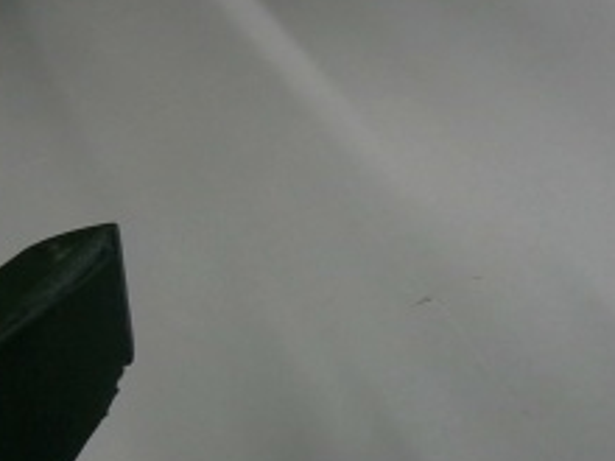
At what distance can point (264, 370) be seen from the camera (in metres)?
0.171

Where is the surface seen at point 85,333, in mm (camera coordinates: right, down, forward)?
(-27, 13, 78)

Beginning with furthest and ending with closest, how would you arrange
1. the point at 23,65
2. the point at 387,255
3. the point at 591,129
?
the point at 23,65 → the point at 591,129 → the point at 387,255

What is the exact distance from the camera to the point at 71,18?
28.1 cm

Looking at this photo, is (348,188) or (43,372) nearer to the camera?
(43,372)

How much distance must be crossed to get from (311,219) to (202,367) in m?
0.059

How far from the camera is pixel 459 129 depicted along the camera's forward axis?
220mm

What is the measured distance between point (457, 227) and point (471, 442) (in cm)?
6.9

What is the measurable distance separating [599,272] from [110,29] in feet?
0.733

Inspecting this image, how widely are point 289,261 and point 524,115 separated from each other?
0.350 ft

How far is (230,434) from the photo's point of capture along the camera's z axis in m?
0.161

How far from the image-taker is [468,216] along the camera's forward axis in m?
0.197

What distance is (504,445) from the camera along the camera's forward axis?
0.152 m

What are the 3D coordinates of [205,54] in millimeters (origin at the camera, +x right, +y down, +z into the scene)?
(-42, -74, 258)

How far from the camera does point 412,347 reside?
0.171m

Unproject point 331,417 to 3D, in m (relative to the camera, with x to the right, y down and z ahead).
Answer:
(0.007, 0.049, 0.161)

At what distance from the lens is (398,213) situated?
200 mm

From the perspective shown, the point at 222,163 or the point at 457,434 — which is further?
the point at 222,163

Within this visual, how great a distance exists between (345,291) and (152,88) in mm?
122

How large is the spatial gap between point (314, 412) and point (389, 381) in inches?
0.86

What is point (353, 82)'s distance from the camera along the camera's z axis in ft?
0.791

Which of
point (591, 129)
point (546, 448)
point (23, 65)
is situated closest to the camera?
point (546, 448)

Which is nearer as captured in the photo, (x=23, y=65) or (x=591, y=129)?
(x=591, y=129)
